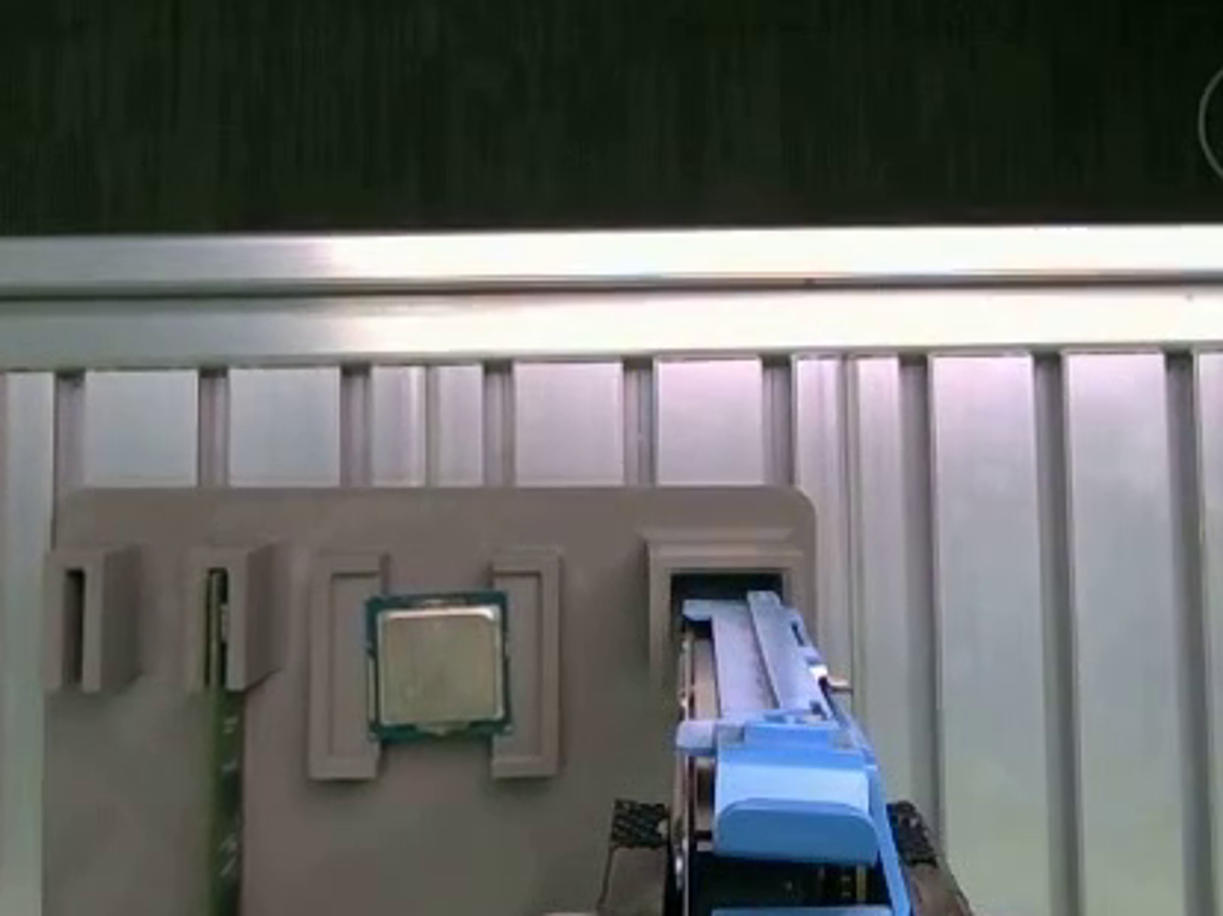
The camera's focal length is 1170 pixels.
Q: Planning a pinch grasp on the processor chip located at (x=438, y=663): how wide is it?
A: Around 1.4 inches, I'd say.
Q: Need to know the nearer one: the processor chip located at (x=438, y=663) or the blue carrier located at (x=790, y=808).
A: The blue carrier, by the look of it.
